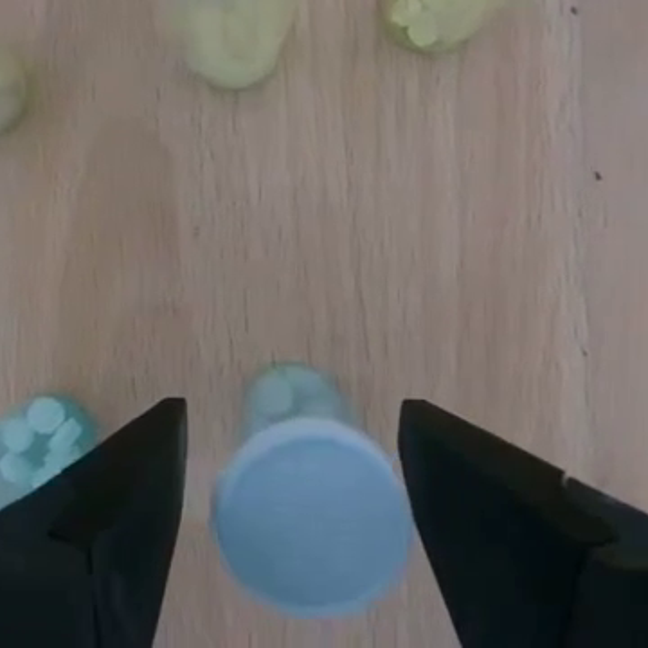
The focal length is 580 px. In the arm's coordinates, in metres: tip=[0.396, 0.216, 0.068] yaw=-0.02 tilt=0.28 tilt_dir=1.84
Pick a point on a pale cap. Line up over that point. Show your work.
Pale cap: pixel (306, 504)
Spot straight below the gripper: (301, 421)
Error right in the image ~ 0.000 m
Error up in the image ~ -0.002 m
Image right, in the arm's axes = (cos(yaw), sin(yaw)) = (cos(-0.02), sin(-0.02)) = (1.000, -0.020)
Image up, in the arm's axes = (-sin(yaw), cos(yaw)) = (0.020, 1.000)
Move = error right * image right + error up * image up = 0.000 * (1.000, -0.020) + (-0.002) * (0.020, 1.000) = (0.000, -0.002) m
New position = tip + move = (0.396, 0.216) + (0.000, -0.002) = (0.396, 0.214) m
Length of the move = sqrt(0.000**2 + (-0.002)**2) = 0.002 m
Lined up before moving (within 0.02 m)? 0.002 < 0.02, so yes
